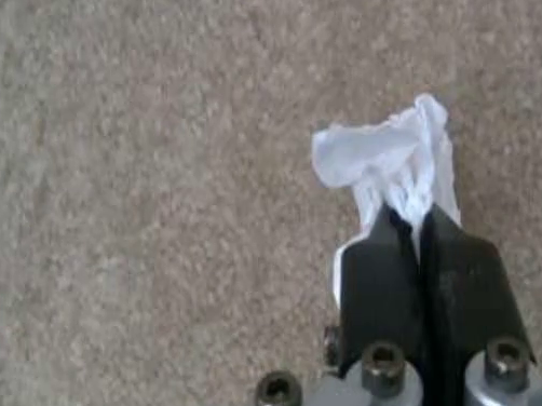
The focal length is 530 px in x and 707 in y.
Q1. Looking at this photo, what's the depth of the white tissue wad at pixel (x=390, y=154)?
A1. 0.136 meters

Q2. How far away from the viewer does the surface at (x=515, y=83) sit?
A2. 0.140 meters

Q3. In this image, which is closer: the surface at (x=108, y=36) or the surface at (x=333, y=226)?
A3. the surface at (x=333, y=226)

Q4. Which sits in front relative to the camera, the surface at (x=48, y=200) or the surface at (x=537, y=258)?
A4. the surface at (x=537, y=258)

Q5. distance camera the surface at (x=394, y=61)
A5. 0.153 meters

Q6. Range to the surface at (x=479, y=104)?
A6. 0.143 meters

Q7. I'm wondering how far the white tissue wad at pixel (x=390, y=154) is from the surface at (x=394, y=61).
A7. 0.028 meters

